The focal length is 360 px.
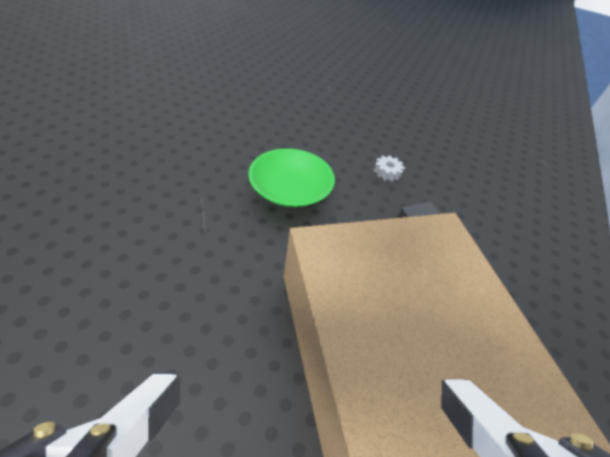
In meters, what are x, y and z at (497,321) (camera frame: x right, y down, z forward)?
(0.143, 0.069, 0.269)

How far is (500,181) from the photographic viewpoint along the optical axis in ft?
1.679

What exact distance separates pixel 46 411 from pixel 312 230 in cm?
23.9

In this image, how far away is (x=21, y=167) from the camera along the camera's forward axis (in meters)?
0.422

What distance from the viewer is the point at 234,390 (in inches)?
11.31

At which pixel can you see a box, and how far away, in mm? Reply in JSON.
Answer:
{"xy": [412, 336], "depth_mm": 253}

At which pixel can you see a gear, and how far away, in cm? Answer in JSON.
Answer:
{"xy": [388, 169], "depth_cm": 47.9}

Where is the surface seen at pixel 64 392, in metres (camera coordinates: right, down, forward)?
(-0.181, 0.124, 0.273)

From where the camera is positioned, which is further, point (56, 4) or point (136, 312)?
point (56, 4)

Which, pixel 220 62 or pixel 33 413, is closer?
pixel 33 413

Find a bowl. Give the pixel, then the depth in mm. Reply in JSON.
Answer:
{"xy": [291, 177], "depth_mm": 459}

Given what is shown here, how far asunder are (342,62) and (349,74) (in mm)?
49

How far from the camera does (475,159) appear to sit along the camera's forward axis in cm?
54.1

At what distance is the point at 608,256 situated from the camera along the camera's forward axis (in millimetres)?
437

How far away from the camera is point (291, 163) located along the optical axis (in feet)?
1.535

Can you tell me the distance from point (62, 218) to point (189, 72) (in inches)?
13.88

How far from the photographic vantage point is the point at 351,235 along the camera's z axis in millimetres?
309

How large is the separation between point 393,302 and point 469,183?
30.5cm

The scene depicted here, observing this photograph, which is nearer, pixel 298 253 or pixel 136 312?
pixel 298 253

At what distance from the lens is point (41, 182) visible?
16.16 inches
